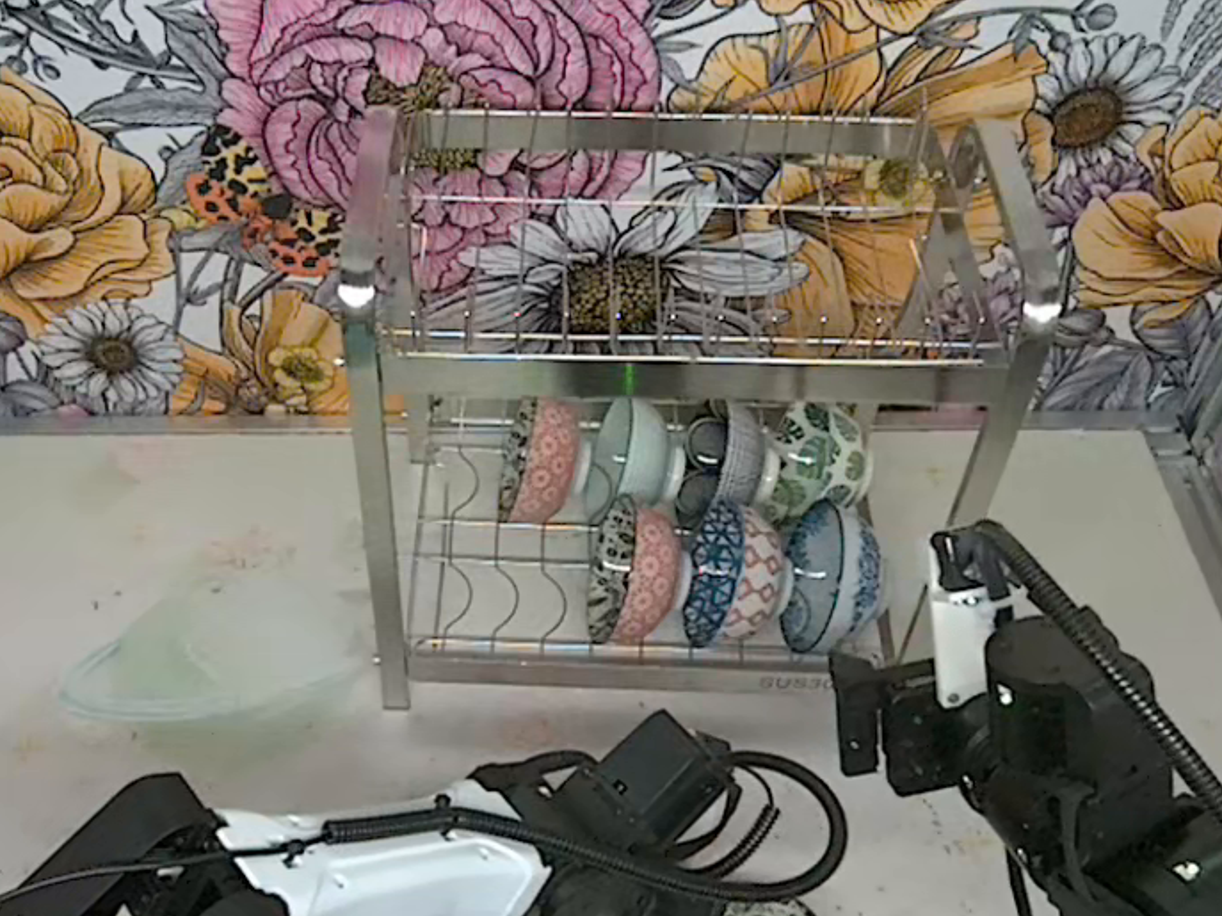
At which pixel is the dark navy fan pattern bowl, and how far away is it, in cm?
(724, 452), 104.8 cm
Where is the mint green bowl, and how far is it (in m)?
(632, 454), 1.047 m
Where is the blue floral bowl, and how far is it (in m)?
(836, 573), 0.973 m
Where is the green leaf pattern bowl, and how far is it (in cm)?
(811, 454), 113.7 cm
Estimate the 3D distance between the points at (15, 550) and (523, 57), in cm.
57.8
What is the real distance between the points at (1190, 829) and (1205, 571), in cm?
63.2
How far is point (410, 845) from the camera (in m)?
0.58
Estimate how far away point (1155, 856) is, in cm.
57.4
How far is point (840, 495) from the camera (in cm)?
105.9
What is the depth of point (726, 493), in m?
1.05
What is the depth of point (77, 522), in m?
1.16
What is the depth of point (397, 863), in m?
0.57
